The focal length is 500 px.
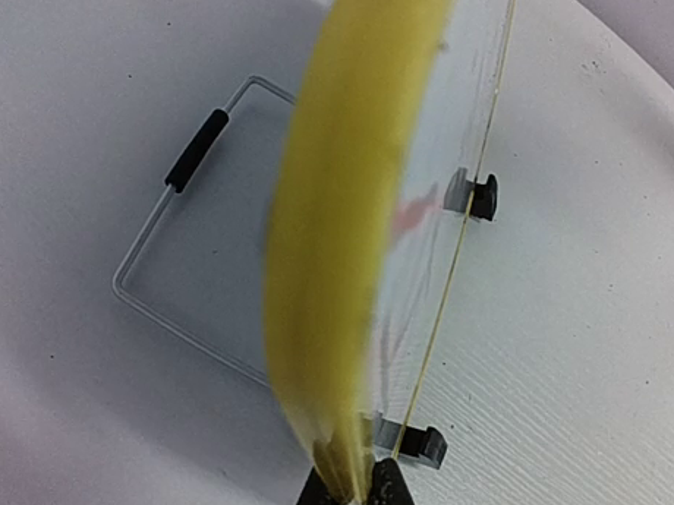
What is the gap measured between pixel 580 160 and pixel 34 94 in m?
0.402

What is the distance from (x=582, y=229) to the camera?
13.27 inches

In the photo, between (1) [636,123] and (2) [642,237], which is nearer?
(2) [642,237]

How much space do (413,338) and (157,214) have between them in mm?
145

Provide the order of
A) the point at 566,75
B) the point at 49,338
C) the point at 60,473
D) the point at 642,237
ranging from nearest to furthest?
the point at 60,473
the point at 49,338
the point at 642,237
the point at 566,75

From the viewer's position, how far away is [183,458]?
195mm

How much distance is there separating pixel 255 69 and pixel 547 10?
1.254 feet

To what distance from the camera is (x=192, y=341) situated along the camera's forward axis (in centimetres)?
21.9

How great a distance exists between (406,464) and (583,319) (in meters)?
0.160

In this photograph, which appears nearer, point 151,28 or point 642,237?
point 151,28

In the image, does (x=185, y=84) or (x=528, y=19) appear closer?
(x=185, y=84)

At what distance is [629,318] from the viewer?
1.032 feet

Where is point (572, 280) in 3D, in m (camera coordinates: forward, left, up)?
(0.311, -0.158, -0.020)

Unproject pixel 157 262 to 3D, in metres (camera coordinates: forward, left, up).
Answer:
(0.229, 0.086, -0.006)

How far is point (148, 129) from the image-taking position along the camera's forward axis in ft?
0.850

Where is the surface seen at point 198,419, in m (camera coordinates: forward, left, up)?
(0.205, 0.061, -0.073)

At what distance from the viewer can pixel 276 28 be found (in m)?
0.327

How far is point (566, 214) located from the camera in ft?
1.107

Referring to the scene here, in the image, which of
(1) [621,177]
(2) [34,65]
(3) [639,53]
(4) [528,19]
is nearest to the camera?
(2) [34,65]

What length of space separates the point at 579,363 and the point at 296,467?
18.6cm

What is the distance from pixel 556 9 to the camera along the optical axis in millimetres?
502

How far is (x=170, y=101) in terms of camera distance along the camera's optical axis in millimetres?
271

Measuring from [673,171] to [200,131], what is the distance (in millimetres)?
455
